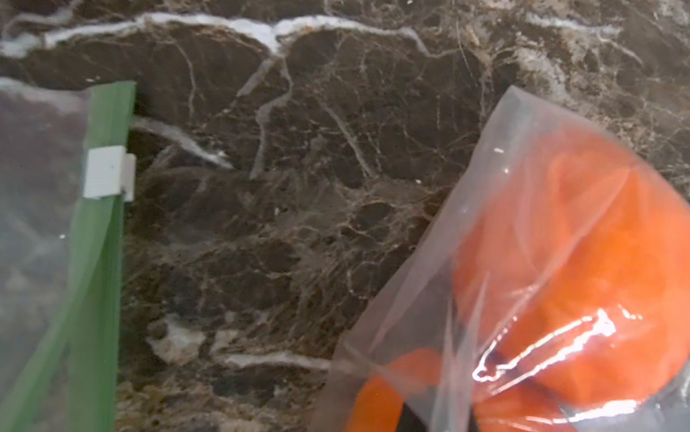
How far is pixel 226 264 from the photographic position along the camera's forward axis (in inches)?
6.40

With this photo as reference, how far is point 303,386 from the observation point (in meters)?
0.162

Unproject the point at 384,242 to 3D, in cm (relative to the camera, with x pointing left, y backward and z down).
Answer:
(-1.5, -16.6, 0.9)

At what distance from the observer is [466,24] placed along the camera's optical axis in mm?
173

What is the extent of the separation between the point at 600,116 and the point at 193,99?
6.42 inches

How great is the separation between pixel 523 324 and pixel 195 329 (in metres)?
0.106

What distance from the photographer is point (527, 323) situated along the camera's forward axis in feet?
0.347

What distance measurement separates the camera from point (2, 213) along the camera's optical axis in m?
0.160

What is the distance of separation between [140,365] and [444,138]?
0.124 meters

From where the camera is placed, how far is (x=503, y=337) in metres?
0.106

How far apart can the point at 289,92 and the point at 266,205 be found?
3.9cm

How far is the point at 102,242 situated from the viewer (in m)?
0.159

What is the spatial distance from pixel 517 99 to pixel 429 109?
1.50 inches

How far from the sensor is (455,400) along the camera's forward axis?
0.089 meters

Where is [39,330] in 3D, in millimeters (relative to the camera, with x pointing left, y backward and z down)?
(89, -159, 31)

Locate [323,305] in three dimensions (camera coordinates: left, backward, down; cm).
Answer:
(0.6, -16.4, 2.9)

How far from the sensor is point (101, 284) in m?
0.160
